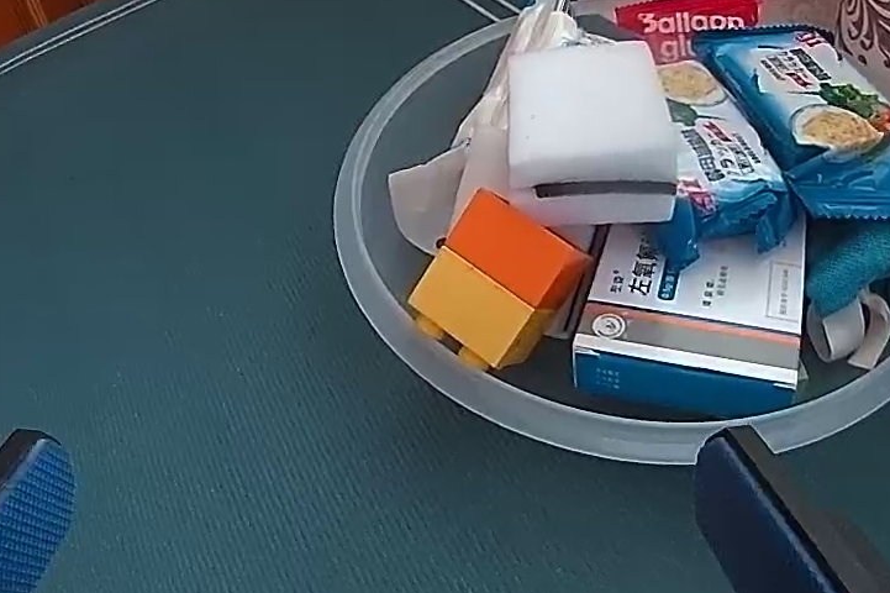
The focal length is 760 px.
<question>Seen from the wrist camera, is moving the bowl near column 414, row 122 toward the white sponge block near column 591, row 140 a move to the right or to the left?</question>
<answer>right</answer>
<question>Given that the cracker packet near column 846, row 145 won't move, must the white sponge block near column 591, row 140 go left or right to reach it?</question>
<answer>right</answer>
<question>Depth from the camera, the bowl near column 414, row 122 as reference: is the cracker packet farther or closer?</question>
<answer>closer</answer>
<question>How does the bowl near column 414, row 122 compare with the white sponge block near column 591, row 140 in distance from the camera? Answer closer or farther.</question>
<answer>farther</answer>
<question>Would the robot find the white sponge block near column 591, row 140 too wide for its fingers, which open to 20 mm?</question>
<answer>yes</answer>
